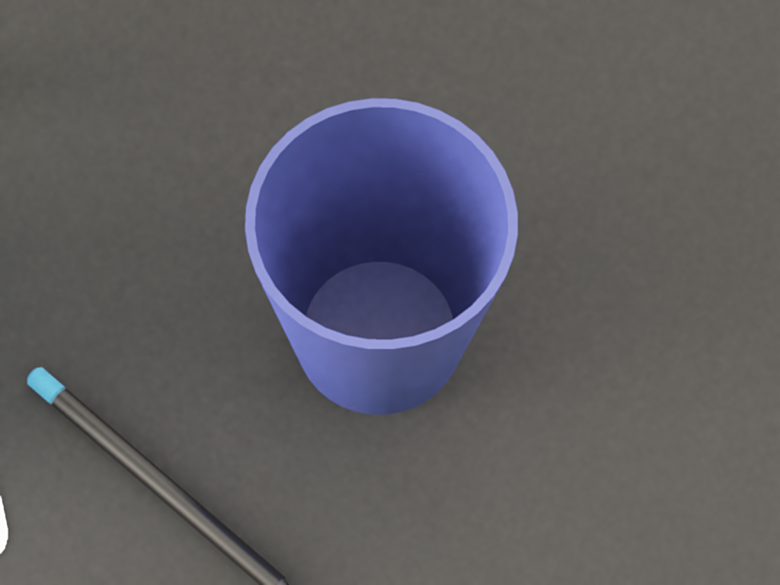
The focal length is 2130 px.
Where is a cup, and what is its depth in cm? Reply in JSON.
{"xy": [381, 247], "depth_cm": 75.3}
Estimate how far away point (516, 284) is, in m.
0.76
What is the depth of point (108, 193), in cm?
77.5
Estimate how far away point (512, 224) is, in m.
0.66
